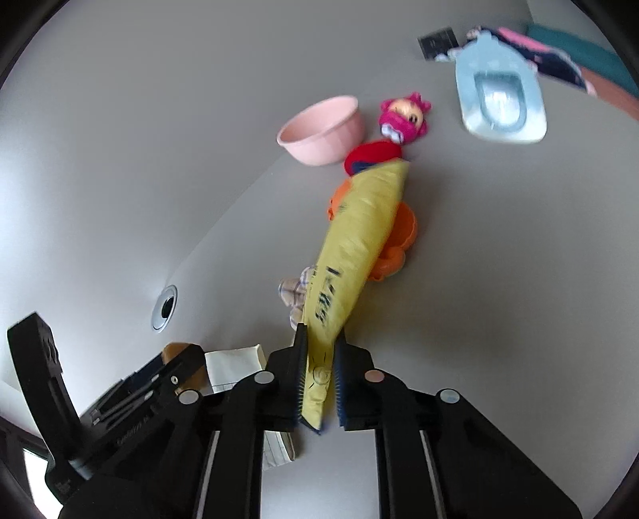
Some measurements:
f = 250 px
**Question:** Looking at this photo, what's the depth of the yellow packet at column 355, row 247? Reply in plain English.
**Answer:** The yellow packet at column 355, row 247 lies at roughly 0.10 m from the camera.

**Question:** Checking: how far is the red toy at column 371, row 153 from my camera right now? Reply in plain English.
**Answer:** The scene depth at the red toy at column 371, row 153 is 0.17 m.

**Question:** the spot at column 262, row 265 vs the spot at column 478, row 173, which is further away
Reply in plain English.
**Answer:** From the camera's viewpoint, the farther of the spot at column 262, row 265 and the spot at column 478, row 173 is the spot at column 262, row 265.

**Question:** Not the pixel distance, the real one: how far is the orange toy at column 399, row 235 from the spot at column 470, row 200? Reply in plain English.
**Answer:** A straight line from the orange toy at column 399, row 235 to the spot at column 470, row 200 would be 0.06 m long.

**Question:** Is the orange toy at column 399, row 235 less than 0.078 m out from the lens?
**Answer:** no

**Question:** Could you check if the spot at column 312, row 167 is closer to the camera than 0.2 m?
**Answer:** no

